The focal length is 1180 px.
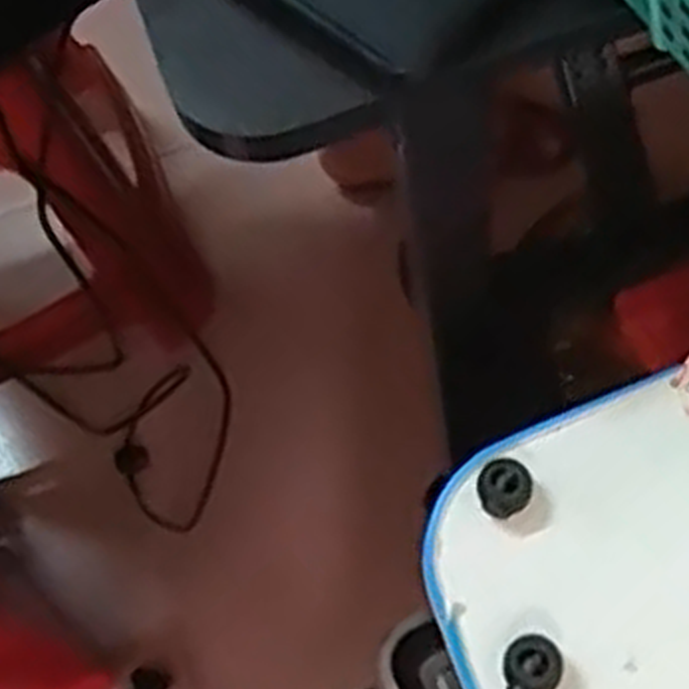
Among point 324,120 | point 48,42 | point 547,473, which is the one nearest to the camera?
point 324,120

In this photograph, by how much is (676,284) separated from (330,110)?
295 mm

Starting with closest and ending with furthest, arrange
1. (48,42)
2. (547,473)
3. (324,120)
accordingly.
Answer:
(324,120), (547,473), (48,42)

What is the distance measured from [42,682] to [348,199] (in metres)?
0.52

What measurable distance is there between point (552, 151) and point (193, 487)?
0.64 m

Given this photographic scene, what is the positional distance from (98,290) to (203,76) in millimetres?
716

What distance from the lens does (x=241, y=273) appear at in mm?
1251

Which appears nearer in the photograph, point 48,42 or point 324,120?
point 324,120

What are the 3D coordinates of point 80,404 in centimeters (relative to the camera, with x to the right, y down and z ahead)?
(-22.7, 4.8, 106.3)

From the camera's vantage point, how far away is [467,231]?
0.55m

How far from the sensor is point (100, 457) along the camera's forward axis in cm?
116.5

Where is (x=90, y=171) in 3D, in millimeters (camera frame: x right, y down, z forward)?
(-224, -155, 1059)

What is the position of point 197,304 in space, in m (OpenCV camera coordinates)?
(-0.143, -0.042, 1.185)

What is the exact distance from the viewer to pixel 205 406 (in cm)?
108.0

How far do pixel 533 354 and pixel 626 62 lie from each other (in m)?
0.16

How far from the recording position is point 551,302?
0.58m

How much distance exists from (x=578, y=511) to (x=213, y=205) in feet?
3.00

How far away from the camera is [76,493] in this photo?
3.795 feet

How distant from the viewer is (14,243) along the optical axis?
1345 mm

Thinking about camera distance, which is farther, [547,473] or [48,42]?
[48,42]

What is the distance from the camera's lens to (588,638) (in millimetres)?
375

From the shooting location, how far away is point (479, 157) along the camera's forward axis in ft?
1.71

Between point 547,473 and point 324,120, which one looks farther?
point 547,473
